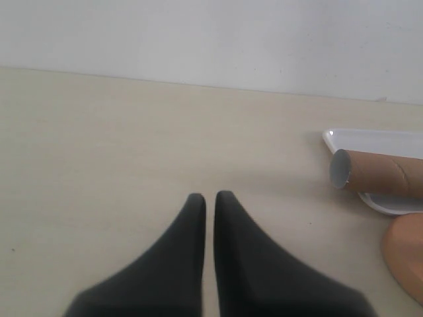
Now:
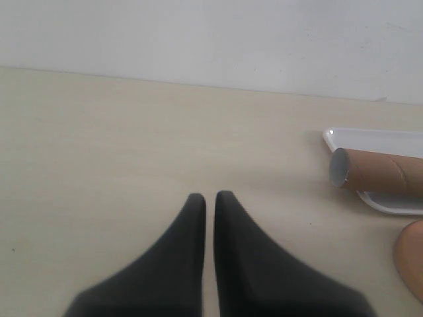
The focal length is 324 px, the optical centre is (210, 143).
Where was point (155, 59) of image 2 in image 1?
[155, 57]
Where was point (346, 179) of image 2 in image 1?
[347, 181]
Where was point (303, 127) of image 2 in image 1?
[303, 127]
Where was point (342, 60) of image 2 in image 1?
[343, 60]
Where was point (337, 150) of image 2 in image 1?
[338, 152]
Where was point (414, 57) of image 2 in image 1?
[415, 57]
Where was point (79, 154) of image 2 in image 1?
[78, 153]
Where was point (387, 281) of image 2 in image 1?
[387, 283]
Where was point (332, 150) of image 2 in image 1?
[333, 151]
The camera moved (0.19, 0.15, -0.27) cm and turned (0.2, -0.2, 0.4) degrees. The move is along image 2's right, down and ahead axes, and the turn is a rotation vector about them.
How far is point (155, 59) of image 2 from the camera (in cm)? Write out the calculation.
In image 1: (155, 57)
Lens distortion: small
Without the rotation = (155, 57) rotated by (-0.2, 0.2, -0.4) degrees = (156, 59)
Disparity in x = 156 - 155 = 1 px, too small to triangulate
Depth by eye ≈ 66.6 cm
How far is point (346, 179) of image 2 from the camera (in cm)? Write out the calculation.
In image 1: (347, 181)
Lens distortion: small
Without the rotation = (347, 181) rotated by (-0.2, 0.2, -0.4) degrees = (349, 181)
Disparity in x = 349 - 346 = 3 px, too small to triangulate
Depth by eye ≈ 37.5 cm
